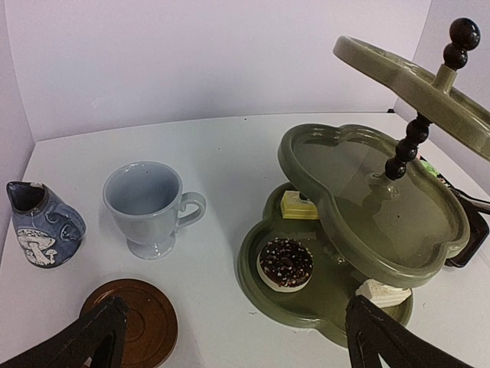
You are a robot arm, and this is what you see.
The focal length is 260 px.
For a narrow frame that holds only half the photo, right or left, which half should go in so the dark blue mushroom-patterned jug is included? Answer: left
Quick one: tapping the white cake at (x=383, y=293) to move it farther from the dark blue mushroom-patterned jug. right or left side, as seen in the image? Answer: left
For a grab at the centre of this view, which way would the grab be too far relative to the white cake at (x=383, y=293), left or right? Answer: left
Were the two exactly the same model, which would appear bigger in this gripper's view, the dark blue mushroom-patterned jug or the yellow cake at (x=297, y=205)? Answer: the dark blue mushroom-patterned jug
